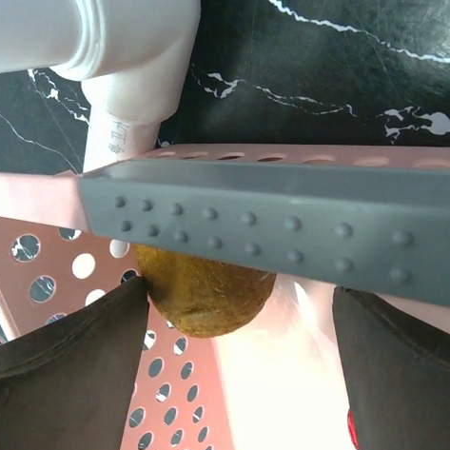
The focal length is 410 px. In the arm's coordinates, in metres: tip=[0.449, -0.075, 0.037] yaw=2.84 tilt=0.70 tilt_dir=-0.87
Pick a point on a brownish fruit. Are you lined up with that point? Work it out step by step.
Brownish fruit: pixel (209, 294)
Where the gripper would land, going straight down: (240, 285)
Error right in the picture ≈ 0.005 m (measured parallel to the ground, though from here the point appears left of the landing spot)
Error up in the picture ≈ 0.013 m (measured parallel to the ground, though from here the point appears below the landing spot)
Picture right, in the arm's axes = (cos(yaw), sin(yaw)) = (cos(2.84), sin(2.84)) = (-0.955, 0.297)
Picture up, in the arm's axes = (-sin(yaw), cos(yaw)) = (-0.297, -0.955)
Move = error right × picture right + error up × picture up = 0.005 × (-0.955, 0.297) + 0.013 × (-0.297, -0.955) = (-0.009, -0.011) m
New position = tip + move = (0.449, -0.075) + (-0.009, -0.011) = (0.440, -0.086) m
Length of the move = √((-0.009)² + (-0.011)²) = 0.014 m
Lined up (within 0.02 m)? 0.014 < 0.02, so yes
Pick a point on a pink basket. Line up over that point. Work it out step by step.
Pink basket: pixel (240, 394)
Where the gripper would land, going straight down: (240, 285)
Error right in the picture ≈ -0.014 m
Error up in the picture ≈ -0.089 m
Picture right, in the arm's axes = (cos(yaw), sin(yaw)) = (cos(2.84), sin(2.84)) = (-0.955, 0.297)
Picture up, in the arm's axes = (-sin(yaw), cos(yaw)) = (-0.297, -0.955)
Move = error right × picture right + error up × picture up = -0.014 × (-0.955, 0.297) + (-0.089) × (-0.297, -0.955) = (0.040, 0.081) m
New position = tip + move = (0.449, -0.075) + (0.040, 0.081) = (0.489, 0.006) m
Length of the move = √(0.040² + 0.081²) = 0.090 m
Lined up already (within 0.02 m)? 0.090 ≥ 0.02, so no
